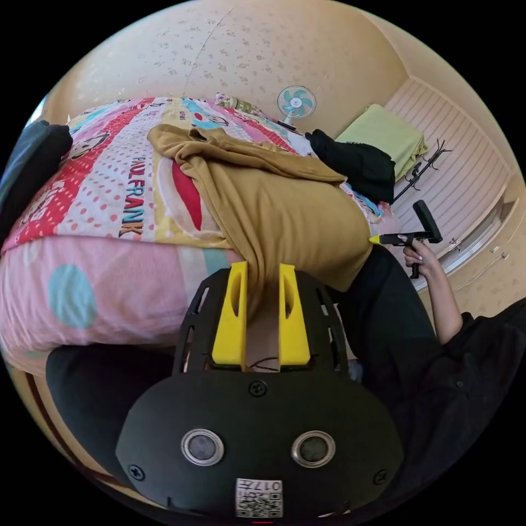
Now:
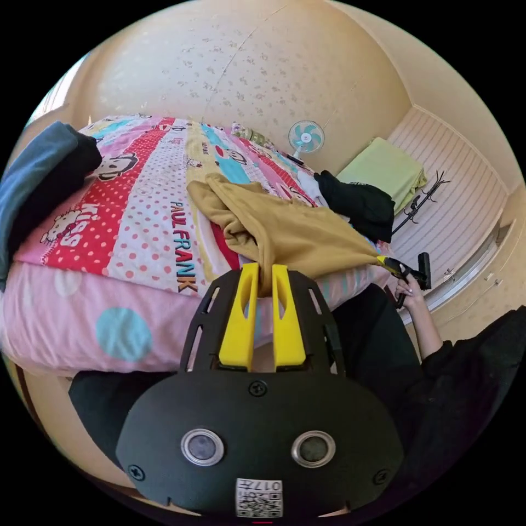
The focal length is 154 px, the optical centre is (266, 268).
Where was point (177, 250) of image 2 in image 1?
[128, 197]
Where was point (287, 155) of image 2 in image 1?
[277, 122]
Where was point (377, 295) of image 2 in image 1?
[382, 257]
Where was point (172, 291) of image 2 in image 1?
[113, 236]
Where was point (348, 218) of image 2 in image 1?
[345, 177]
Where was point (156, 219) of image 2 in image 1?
[115, 176]
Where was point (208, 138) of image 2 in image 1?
[188, 108]
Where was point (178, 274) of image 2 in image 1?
[124, 220]
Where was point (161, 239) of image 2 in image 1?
[114, 191]
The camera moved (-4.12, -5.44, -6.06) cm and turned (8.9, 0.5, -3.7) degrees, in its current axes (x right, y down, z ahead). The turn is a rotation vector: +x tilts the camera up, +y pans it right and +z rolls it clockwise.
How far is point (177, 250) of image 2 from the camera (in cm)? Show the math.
Same point in image 1: (128, 197)
Lens distortion: too large to triangulate
Estimated depth ~ 21.7 cm
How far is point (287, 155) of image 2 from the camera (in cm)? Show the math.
Same point in image 1: (277, 122)
Lens distortion: too large to triangulate
Estimated depth ~ 143.8 cm
